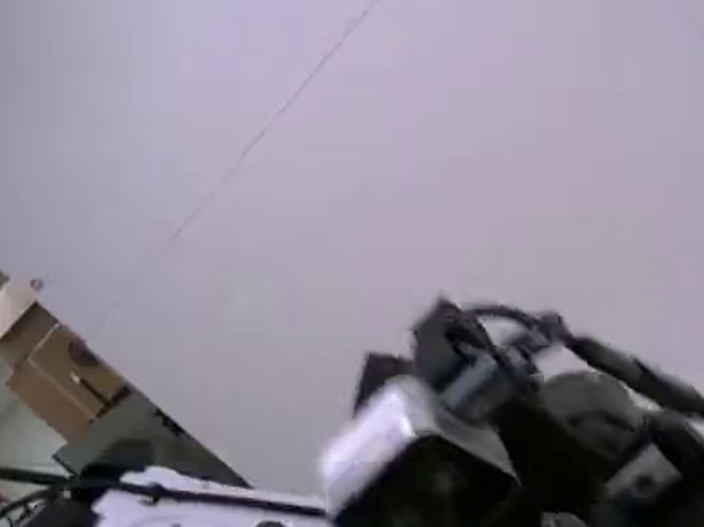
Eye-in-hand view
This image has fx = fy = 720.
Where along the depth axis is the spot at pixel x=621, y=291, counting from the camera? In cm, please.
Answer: About 78.8 centimetres.
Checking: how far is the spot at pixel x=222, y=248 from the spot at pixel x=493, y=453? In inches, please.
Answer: About 26.5 inches.
